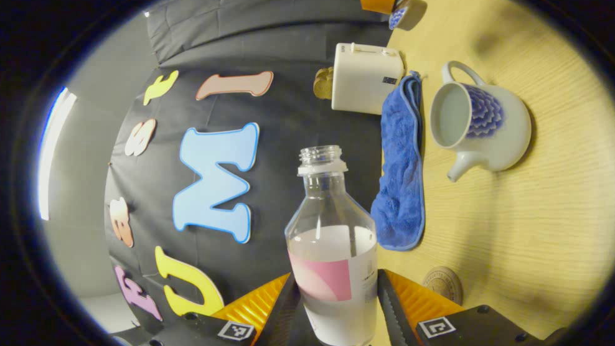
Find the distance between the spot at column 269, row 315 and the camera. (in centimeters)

7.4 cm

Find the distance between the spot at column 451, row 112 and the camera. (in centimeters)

12.5 cm

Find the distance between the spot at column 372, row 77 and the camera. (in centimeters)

41.2 cm

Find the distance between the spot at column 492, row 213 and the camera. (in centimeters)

12.6 cm

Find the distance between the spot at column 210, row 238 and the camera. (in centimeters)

54.5 cm

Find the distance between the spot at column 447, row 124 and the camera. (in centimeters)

13.2 cm

